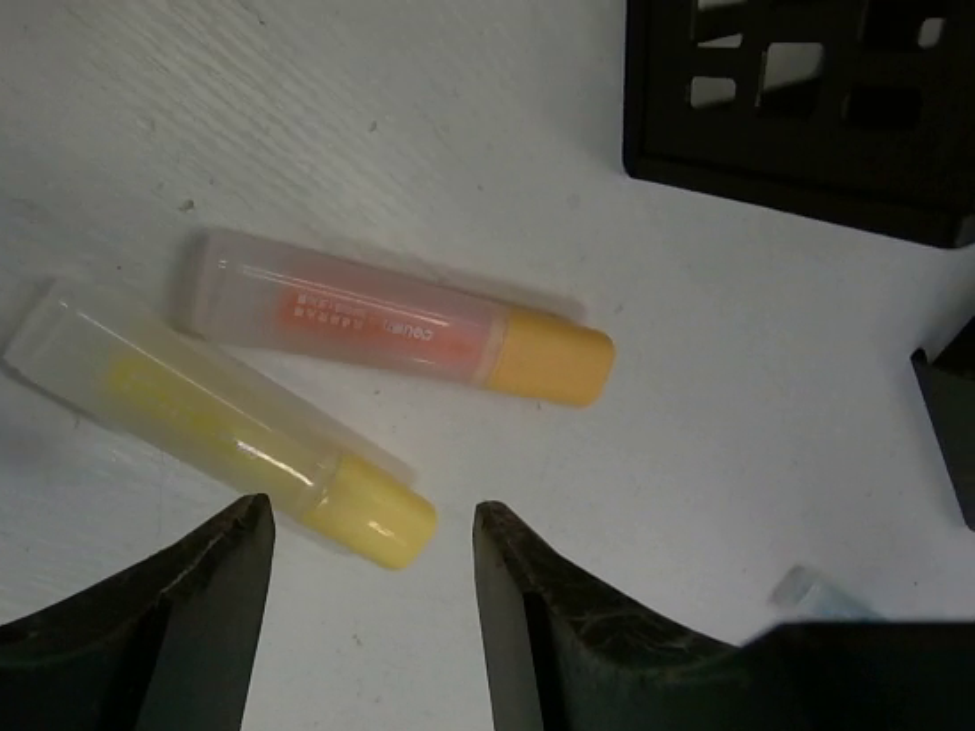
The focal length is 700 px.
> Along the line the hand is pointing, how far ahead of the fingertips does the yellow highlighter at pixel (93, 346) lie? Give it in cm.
2.9 centimetres
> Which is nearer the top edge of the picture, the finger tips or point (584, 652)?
the finger tips
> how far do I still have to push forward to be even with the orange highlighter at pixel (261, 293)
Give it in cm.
4.0 centimetres
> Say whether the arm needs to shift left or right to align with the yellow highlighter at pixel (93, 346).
left
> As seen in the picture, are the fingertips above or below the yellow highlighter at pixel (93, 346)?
below
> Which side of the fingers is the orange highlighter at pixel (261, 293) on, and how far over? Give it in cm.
left 2.4 centimetres
